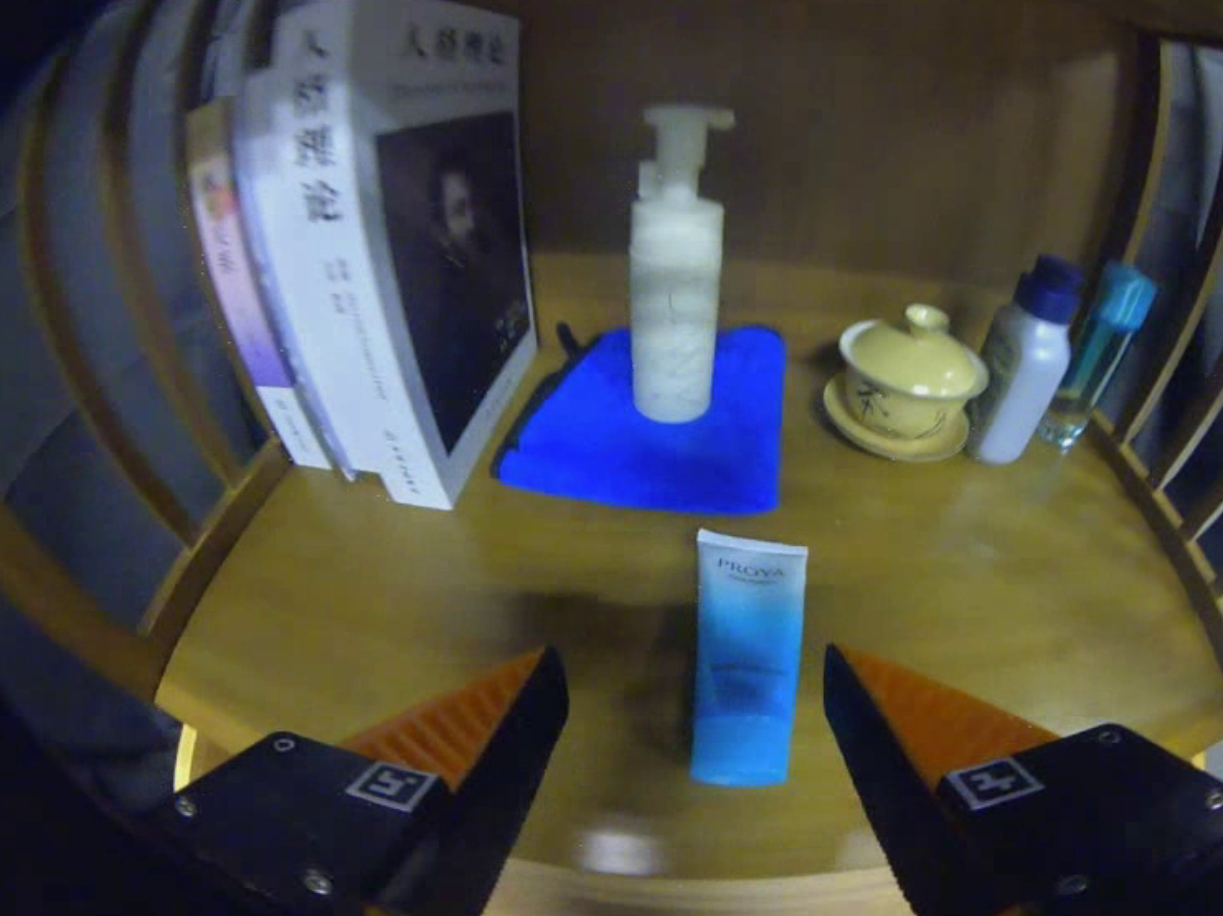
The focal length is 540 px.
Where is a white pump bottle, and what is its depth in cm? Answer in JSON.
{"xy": [672, 217], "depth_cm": 20.9}
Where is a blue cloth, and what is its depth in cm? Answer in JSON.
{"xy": [599, 456], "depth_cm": 25.3}
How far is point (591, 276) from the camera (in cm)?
33.8
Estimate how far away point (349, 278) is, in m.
0.160
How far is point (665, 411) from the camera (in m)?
0.274
